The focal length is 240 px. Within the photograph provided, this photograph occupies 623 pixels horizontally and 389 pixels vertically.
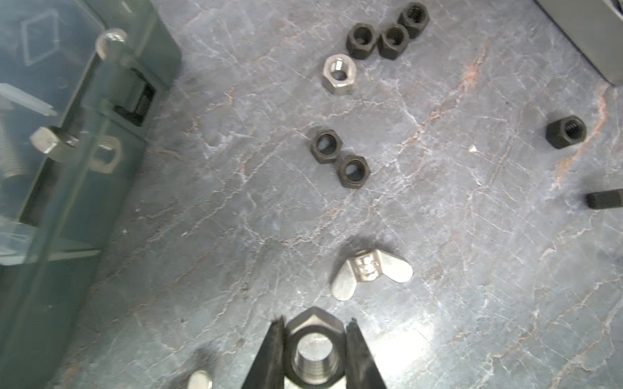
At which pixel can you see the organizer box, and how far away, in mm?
(37, 178), 168 mm

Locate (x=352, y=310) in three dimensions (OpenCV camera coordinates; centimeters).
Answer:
(2.9, 7.6, 16.8)

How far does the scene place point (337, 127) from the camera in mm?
184

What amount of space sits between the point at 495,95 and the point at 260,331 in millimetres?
246

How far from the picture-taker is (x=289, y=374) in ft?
0.278

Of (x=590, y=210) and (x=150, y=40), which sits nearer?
(x=150, y=40)

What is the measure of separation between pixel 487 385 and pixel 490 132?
17.4 cm

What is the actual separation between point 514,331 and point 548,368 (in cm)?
3.3

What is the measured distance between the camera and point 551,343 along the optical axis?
0.557ft

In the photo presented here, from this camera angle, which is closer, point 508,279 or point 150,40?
point 150,40

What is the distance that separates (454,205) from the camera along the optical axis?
0.591 feet

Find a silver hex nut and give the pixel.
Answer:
[314, 352]

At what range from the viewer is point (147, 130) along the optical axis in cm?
17.0

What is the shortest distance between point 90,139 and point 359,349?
0.160 meters

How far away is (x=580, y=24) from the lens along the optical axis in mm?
190

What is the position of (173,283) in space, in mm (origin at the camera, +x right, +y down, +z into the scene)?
(-95, 57, 166)

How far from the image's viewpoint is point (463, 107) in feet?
0.625

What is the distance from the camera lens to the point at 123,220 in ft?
0.558

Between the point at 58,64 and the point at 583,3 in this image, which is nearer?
the point at 58,64
